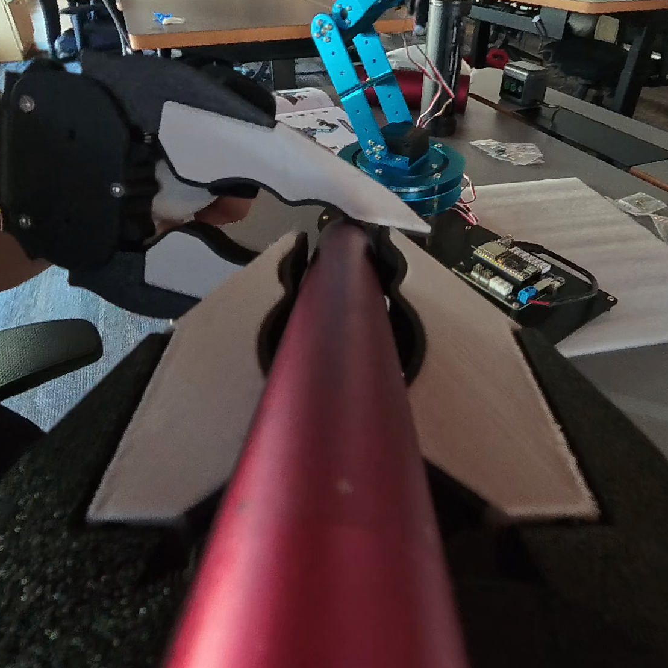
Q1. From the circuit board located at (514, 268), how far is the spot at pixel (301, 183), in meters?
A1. 0.261 m.

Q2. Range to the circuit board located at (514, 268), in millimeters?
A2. 372 mm.

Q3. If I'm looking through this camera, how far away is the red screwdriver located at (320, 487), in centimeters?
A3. 4.7 cm.

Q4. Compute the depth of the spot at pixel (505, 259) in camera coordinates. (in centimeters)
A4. 38.2 cm.

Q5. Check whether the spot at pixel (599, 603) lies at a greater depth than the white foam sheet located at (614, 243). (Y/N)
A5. N.

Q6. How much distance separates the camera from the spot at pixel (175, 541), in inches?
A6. 2.6 in.

